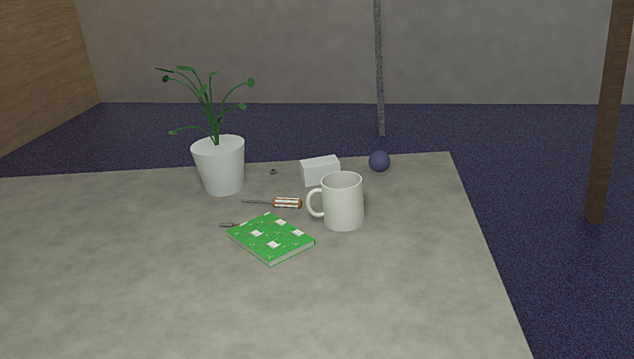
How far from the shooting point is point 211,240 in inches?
48.95

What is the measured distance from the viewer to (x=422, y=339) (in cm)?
91.1

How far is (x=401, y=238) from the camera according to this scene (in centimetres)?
118.2

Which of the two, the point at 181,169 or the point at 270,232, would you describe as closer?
the point at 270,232

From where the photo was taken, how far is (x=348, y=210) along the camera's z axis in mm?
1207

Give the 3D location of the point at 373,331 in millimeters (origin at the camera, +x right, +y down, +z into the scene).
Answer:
(93, 252, 936)

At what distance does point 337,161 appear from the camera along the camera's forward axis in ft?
4.71

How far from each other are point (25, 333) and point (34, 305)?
85 millimetres

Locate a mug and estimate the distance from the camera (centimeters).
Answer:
(340, 201), 119.7 centimeters

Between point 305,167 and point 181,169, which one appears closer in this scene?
point 305,167

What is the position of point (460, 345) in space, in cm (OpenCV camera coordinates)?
(22.5, 26.1, 89.1)

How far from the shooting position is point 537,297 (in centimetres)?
237.1

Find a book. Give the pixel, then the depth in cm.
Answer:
[271,238], 120.0 cm

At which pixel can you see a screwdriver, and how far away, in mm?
(280, 203), 1336 mm

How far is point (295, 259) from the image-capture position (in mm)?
1146

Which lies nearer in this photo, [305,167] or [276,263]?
[276,263]

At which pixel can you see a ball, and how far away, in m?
(379, 161), 1.444 m

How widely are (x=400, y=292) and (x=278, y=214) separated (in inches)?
15.88

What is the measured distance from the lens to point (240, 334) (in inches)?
37.71

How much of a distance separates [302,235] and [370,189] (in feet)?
0.89

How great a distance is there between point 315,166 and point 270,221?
0.22 meters
